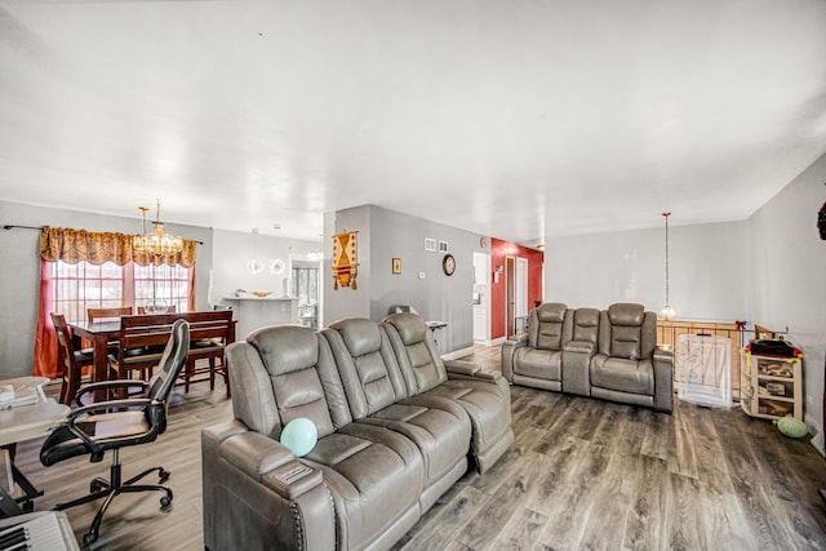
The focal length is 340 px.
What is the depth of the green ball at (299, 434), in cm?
182.9
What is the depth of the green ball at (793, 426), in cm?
307.8
